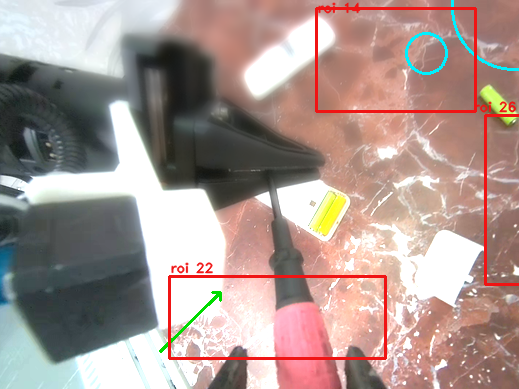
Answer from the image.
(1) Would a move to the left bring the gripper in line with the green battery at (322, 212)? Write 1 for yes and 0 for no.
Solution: 0
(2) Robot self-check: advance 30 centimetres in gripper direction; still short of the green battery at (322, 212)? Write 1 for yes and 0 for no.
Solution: 0
